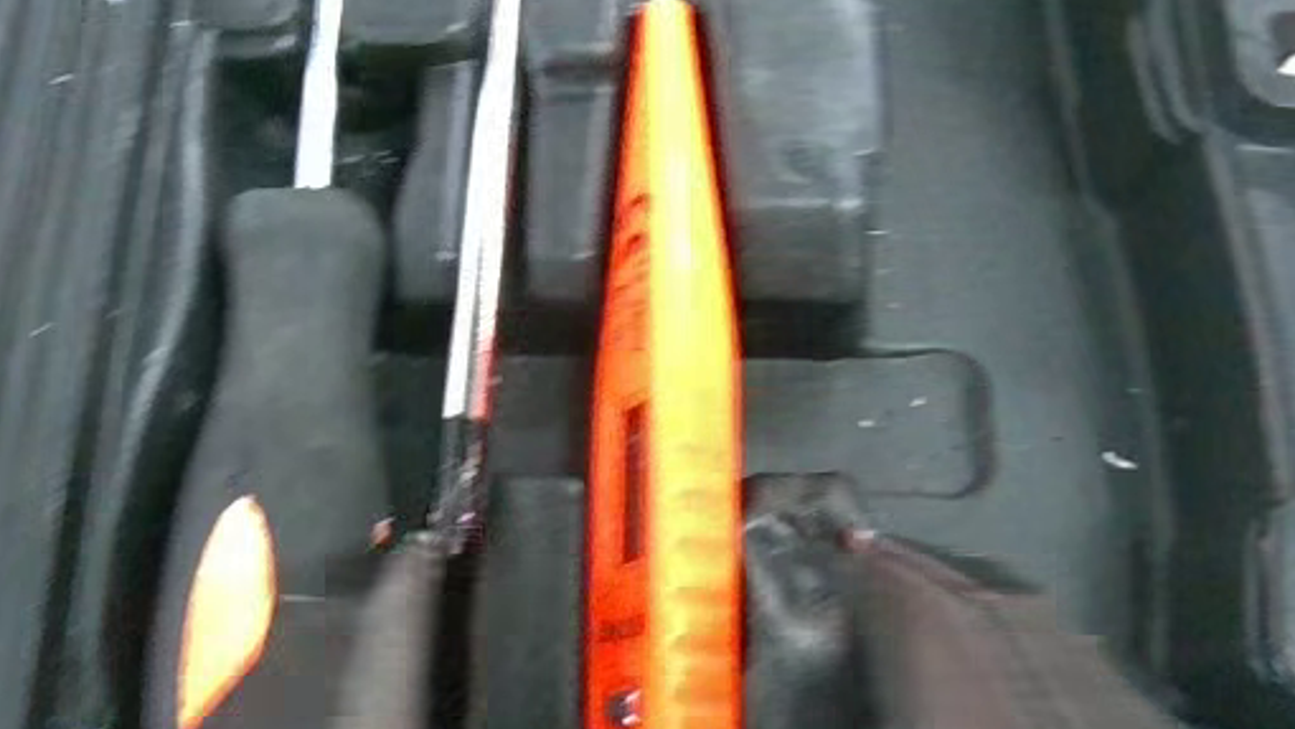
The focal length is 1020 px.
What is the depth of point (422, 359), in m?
0.12
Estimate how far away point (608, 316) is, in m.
0.12
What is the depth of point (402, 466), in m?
0.12
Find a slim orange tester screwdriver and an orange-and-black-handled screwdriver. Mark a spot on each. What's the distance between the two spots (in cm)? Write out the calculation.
Slim orange tester screwdriver: pixel (664, 488), depth ≈ 10.3 cm
Orange-and-black-handled screwdriver: pixel (280, 516), depth ≈ 10.4 cm
Offset across the image ≈ 3.9 cm
Depth offset = 10.4 − 10.3 = 0.1 cm
Total distance = √(offset across the image² + depth offset²) = √(3.9² + 0.1²) = 3.9 cm
